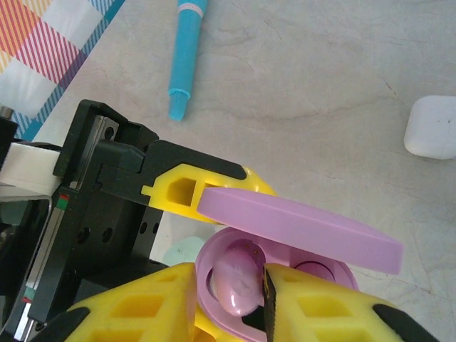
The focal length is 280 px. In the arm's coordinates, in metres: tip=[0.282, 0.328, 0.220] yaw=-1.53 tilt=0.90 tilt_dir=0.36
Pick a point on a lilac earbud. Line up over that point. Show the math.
Lilac earbud: pixel (239, 281)
Where the gripper would land: (229, 277)
Offset right in the image: about 0.004 m
Offset up in the image: about -0.001 m
Image right, in the arm's axes = (cos(yaw), sin(yaw)) = (cos(-1.53), sin(-1.53)) = (0.041, -0.999)
Image up, in the arm's axes = (-sin(yaw), cos(yaw)) = (0.999, 0.041)
Move = offset right * image right + offset up * image up = 0.004 * (0.041, -0.999) + (-0.001) * (0.999, 0.041) = (-0.001, -0.004) m
Target = tip + move = (0.282, 0.328) + (-0.001, -0.004) = (0.281, 0.324) m
Length of the move = sqrt((-0.001)^2 + (-0.004)^2) = 0.004 m
Lined up to begin with (within 0.02 m)? 0.004 < 0.02, so yes
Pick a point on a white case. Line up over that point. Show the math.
White case: pixel (431, 128)
Where the gripper would land: (229, 277)
Offset right in the image: about 0.126 m
Offset up in the image: about 0.126 m
Image right, in the arm's axes = (cos(yaw), sin(yaw)) = (cos(-1.53), sin(-1.53)) = (0.041, -0.999)
Image up, in the arm's axes = (-sin(yaw), cos(yaw)) = (0.999, 0.041)
Move = offset right * image right + offset up * image up = 0.126 * (0.041, -0.999) + 0.126 * (0.999, 0.041) = (0.131, -0.121) m
Target = tip + move = (0.282, 0.328) + (0.131, -0.121) = (0.413, 0.207) m
Length of the move = sqrt(0.131^2 + (-0.121)^2) = 0.178 m
Lined up to begin with (within 0.02 m)? 0.178 >= 0.02, so no
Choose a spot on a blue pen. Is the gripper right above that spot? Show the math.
Blue pen: pixel (187, 57)
Where the gripper would land: (229, 277)
Offset right in the image: about -0.127 m
Offset up in the image: about 0.295 m
Image right, in the arm's axes = (cos(yaw), sin(yaw)) = (cos(-1.53), sin(-1.53)) = (0.041, -0.999)
Image up, in the arm's axes = (-sin(yaw), cos(yaw)) = (0.999, 0.041)
Move = offset right * image right + offset up * image up = -0.127 * (0.041, -0.999) + 0.295 * (0.999, 0.041) = (0.289, 0.139) m
Target = tip + move = (0.282, 0.328) + (0.289, 0.139) = (0.571, 0.467) m
Length of the move = sqrt(0.289^2 + 0.139^2) = 0.321 m
Lined up (within 0.02 m)? 0.321 >= 0.02, so no
